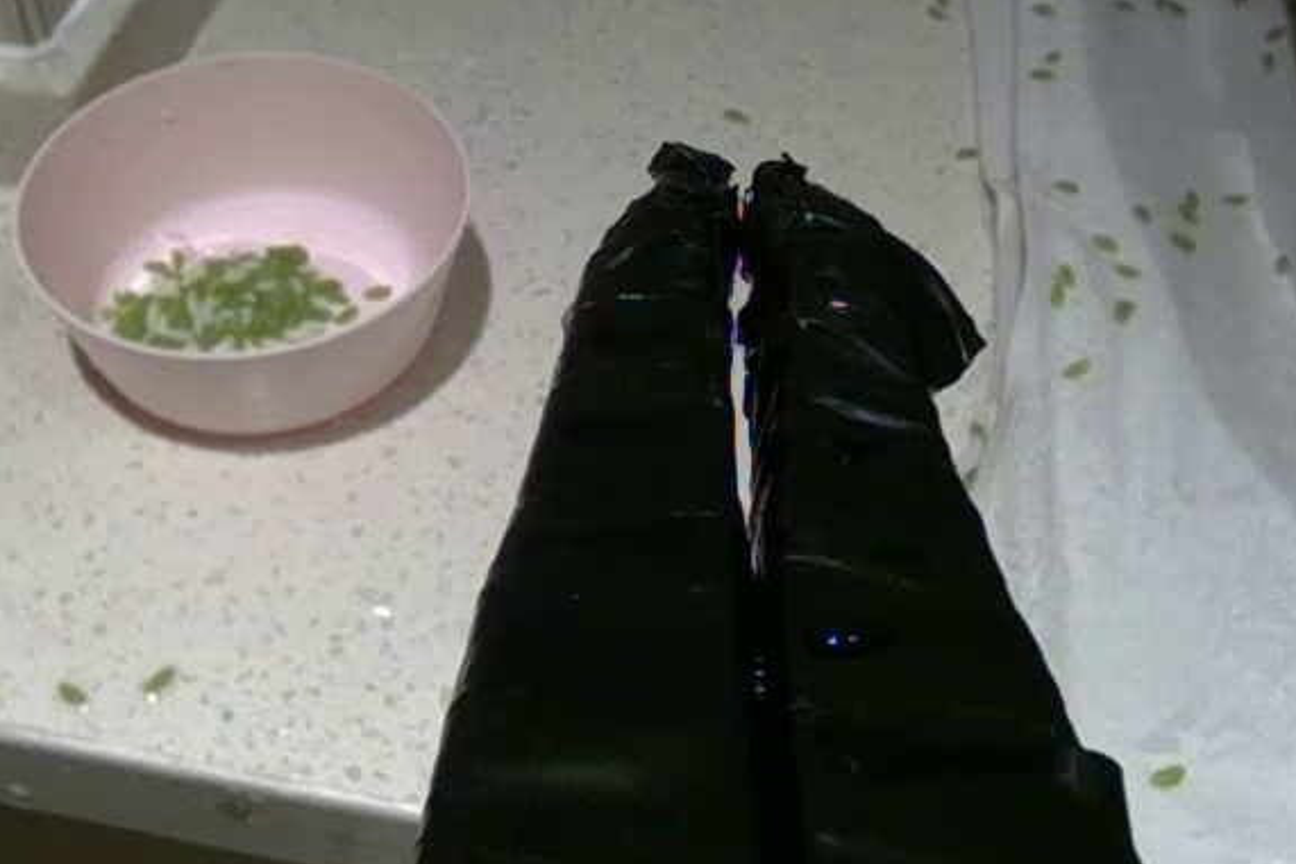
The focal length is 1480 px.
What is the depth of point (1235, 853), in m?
0.321
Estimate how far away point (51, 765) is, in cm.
34.4
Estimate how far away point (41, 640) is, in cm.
35.5
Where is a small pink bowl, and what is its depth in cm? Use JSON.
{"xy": [271, 146], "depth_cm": 44.2}
